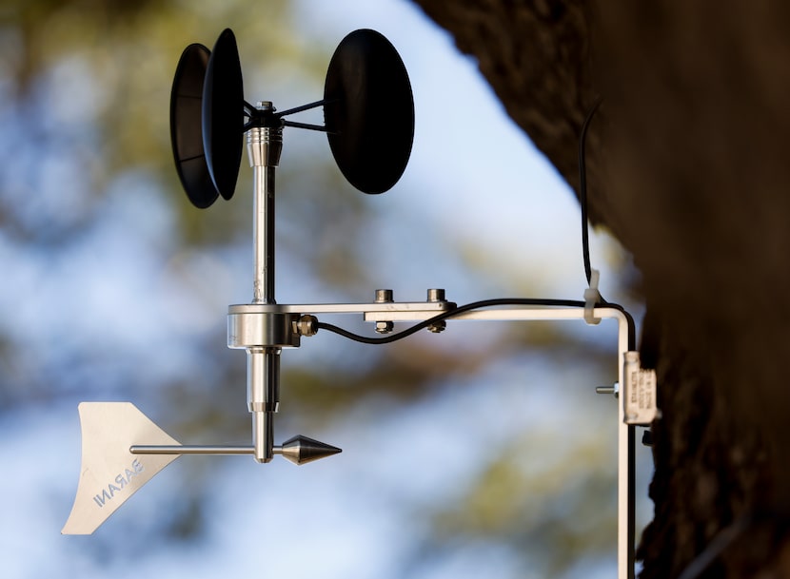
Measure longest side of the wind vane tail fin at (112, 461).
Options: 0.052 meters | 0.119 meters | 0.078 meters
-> 0.078 meters
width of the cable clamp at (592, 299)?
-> 0.008 meters.
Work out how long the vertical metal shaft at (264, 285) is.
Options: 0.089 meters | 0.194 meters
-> 0.194 meters
